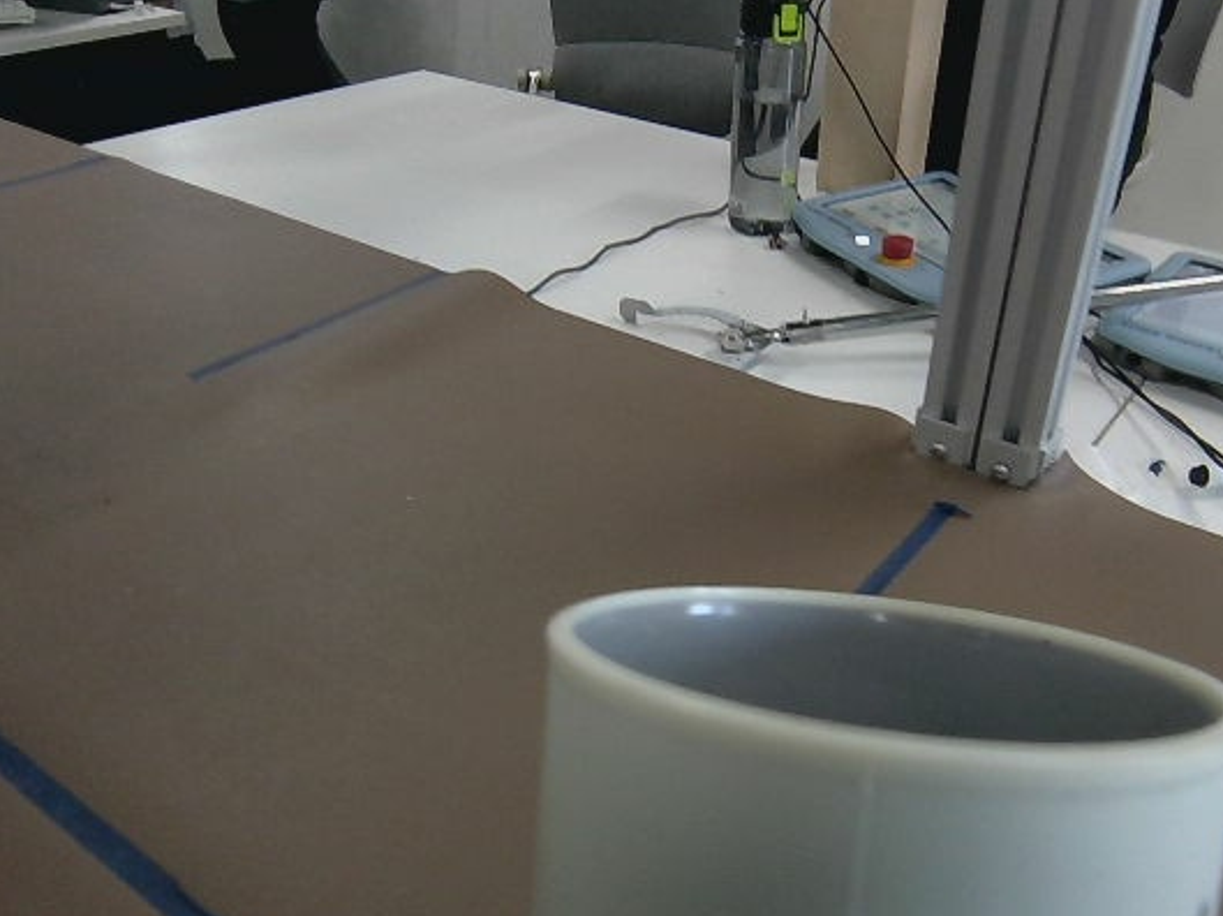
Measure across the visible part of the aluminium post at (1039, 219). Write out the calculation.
Physical size ≈ 6.5 cm
Opposite edges: (956, 199), (1105, 235)
Size in pixels = √((1105 - 956)² + (235 - 199)²) = 153 px
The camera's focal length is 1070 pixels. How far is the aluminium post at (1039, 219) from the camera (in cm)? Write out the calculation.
Depth = focal length · physical size / size in pixels = 1070 · 6.5 / 153 = 45.5 cm
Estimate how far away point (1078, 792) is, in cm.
11.0
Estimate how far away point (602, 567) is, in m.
0.473
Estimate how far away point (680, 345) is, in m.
0.885
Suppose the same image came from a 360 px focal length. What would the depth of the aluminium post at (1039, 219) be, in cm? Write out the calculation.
Depth = focal length · physical size / size in pixels = 360 · 6.5 / 153 = 15.3 cm
